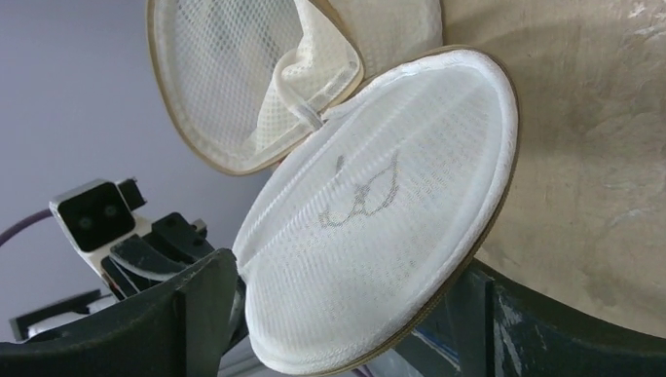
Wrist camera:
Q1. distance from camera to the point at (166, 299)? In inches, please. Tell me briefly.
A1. The point at (166, 299) is at a depth of 3.7in.

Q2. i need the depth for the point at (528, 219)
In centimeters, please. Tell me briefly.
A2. The distance between the lens and the point at (528, 219) is 21.4cm.

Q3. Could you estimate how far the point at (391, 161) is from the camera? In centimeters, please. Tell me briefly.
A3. Along the camera's viewing axis, the point at (391, 161) is 16.5cm out.

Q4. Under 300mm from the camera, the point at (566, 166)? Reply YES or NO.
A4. YES.

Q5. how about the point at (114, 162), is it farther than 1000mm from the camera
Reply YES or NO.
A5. NO.

